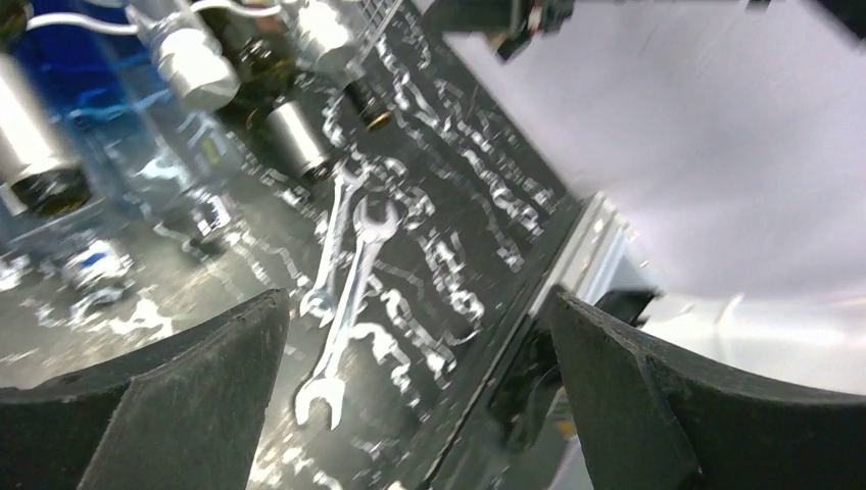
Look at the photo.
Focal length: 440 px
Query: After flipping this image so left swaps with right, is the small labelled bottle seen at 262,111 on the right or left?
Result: right
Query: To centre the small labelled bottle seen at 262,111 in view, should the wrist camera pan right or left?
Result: left
